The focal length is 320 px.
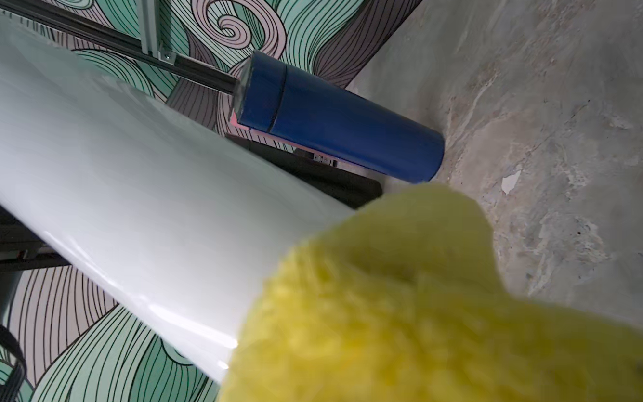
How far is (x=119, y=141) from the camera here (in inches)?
4.18

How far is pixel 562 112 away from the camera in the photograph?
24.7cm

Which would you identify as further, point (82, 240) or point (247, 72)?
point (247, 72)

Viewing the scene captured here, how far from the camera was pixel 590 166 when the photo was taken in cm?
21.7

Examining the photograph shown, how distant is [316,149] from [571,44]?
236 mm

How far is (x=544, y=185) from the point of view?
24.5 centimetres

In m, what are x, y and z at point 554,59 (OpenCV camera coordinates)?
(0.197, -0.110, 0.266)

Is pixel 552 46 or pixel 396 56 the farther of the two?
pixel 396 56

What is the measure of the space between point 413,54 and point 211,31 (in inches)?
17.71

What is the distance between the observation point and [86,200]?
0.101 meters

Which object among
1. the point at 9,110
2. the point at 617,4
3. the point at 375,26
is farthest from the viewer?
the point at 375,26

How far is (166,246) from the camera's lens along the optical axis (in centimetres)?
8.7

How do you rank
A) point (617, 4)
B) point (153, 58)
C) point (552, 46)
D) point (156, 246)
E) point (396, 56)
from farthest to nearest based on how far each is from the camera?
point (153, 58)
point (396, 56)
point (552, 46)
point (617, 4)
point (156, 246)

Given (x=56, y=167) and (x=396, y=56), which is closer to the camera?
(x=56, y=167)

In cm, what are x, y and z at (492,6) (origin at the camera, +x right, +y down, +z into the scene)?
(18.6, -19.5, 35.0)

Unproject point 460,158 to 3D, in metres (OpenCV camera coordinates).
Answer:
(0.150, -0.042, 0.339)

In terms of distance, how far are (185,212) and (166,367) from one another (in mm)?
732

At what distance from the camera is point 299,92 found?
31.4 cm

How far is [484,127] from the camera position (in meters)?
0.318

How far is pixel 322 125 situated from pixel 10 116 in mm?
242

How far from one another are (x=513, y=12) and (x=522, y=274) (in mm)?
244

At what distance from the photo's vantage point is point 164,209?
91mm
